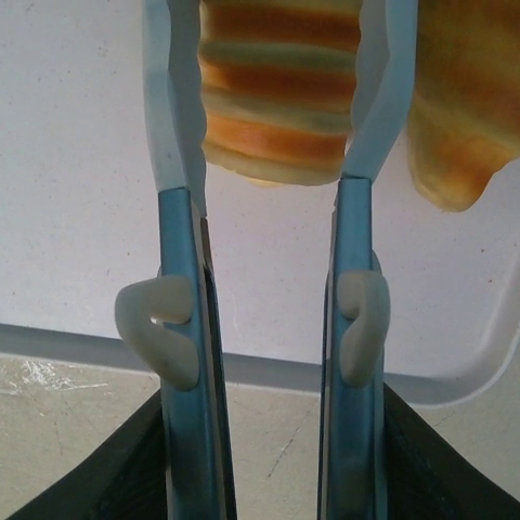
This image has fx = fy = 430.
Would a gripper entering from the right border of the photo reach the ridged croissant seen at [498, 62] sooner than one entering from the left border?
yes

If the gripper closed right now aiming at the ridged croissant seen at [498, 62], on which side of the ridged croissant seen at [498, 62], from the camera's view, would the gripper close, right or left?
left

